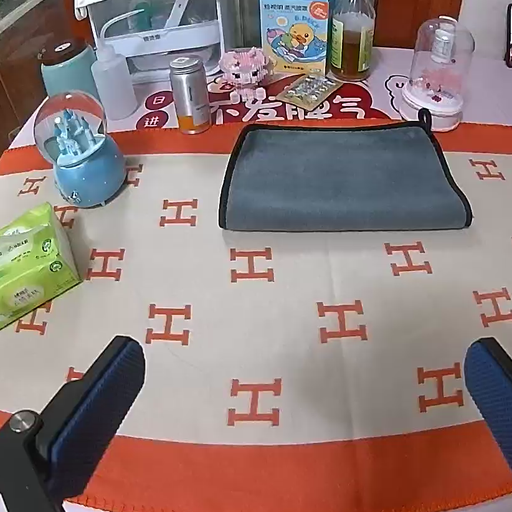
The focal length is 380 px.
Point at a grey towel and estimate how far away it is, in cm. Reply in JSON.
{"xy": [342, 178], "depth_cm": 47.7}
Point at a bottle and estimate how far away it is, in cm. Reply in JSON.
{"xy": [353, 28], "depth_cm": 57.6}
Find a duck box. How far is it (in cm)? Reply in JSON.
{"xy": [297, 25], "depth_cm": 60.1}
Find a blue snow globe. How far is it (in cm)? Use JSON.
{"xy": [82, 150], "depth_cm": 41.4}
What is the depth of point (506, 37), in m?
0.748
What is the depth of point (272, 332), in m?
0.361
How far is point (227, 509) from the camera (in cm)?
25.4
